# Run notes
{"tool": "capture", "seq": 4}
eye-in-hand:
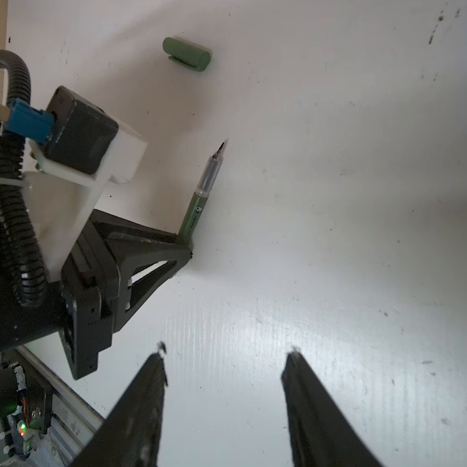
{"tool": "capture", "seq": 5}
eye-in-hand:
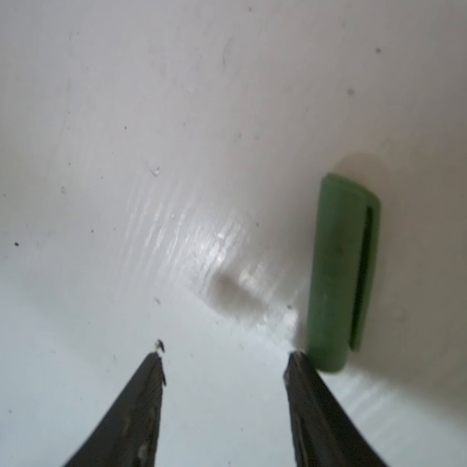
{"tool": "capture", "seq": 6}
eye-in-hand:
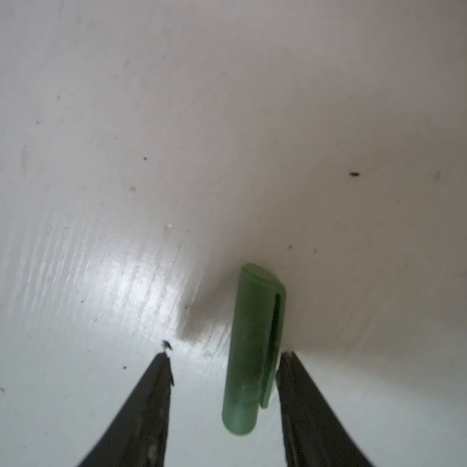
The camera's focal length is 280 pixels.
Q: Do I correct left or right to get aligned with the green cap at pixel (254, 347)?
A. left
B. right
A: B
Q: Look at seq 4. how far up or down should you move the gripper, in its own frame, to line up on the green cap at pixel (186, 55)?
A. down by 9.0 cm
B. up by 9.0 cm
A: B
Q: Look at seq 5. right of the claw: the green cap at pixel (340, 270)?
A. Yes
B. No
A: A
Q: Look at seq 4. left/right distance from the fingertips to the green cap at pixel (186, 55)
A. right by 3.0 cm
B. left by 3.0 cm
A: B
